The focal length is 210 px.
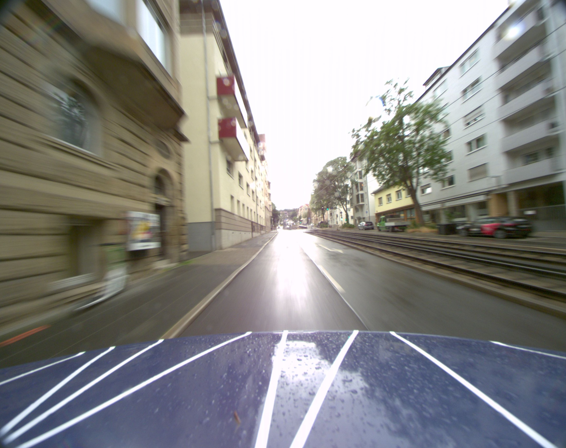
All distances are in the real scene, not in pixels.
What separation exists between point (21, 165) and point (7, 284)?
1.92 meters

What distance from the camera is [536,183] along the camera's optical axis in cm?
1514

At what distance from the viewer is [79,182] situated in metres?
4.50

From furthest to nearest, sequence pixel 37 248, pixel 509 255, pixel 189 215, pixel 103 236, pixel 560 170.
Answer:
pixel 560 170
pixel 189 215
pixel 509 255
pixel 103 236
pixel 37 248

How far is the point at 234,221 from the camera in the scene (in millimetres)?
16431

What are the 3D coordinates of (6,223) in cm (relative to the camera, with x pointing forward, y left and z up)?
(326, 425, 1)

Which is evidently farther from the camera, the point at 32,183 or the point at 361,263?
the point at 361,263

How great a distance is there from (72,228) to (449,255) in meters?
12.8

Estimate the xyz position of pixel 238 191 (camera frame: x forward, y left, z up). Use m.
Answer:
(18.71, 3.96, 2.89)

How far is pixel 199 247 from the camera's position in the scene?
43.8 feet

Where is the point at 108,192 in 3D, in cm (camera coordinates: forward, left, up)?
(515, 426, 78)

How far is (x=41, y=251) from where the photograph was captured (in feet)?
12.0

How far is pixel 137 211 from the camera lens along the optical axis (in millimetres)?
6120

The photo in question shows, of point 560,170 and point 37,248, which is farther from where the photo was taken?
point 560,170

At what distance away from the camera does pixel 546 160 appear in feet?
55.2

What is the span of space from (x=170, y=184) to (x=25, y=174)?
15.2ft

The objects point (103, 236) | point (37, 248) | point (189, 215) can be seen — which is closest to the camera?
point (37, 248)

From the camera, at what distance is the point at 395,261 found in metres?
8.99

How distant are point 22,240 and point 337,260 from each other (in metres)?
9.15

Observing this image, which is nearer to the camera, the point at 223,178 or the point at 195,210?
the point at 195,210

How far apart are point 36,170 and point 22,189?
437mm

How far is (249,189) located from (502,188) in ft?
78.3

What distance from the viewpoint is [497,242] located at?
13287 millimetres
